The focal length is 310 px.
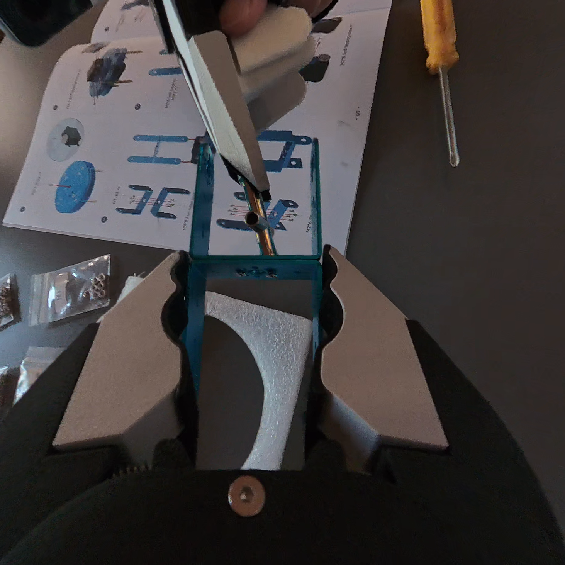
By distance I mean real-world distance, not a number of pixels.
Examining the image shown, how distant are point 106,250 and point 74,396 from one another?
0.584 feet

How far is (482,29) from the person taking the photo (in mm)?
211

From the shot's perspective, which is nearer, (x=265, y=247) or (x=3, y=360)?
(x=265, y=247)

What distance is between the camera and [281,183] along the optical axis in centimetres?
20.4

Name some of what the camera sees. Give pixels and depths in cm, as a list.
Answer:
- open instruction booklet (134,133): 24.0 cm
- glossy blue anodised metal bracket (255,269): 13.9 cm
- yellow screwdriver (441,49): 19.5 cm

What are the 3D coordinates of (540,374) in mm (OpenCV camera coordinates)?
(113, 40, 149)

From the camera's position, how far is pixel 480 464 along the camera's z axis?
0.202 feet

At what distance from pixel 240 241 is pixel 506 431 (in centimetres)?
16.0

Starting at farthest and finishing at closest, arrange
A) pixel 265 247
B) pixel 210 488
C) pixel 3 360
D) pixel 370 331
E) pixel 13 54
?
pixel 13 54
pixel 3 360
pixel 265 247
pixel 370 331
pixel 210 488

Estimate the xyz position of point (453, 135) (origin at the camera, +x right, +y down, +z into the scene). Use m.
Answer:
(0.093, -0.081, 0.180)

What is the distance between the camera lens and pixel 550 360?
0.492 ft

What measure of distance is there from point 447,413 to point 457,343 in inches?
3.98

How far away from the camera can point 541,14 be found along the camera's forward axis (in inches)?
8.08

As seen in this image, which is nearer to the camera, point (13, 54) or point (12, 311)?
point (12, 311)

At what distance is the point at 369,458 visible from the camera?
67mm

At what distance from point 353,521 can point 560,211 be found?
0.19 meters

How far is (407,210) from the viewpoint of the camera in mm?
184

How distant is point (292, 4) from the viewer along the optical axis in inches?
6.37
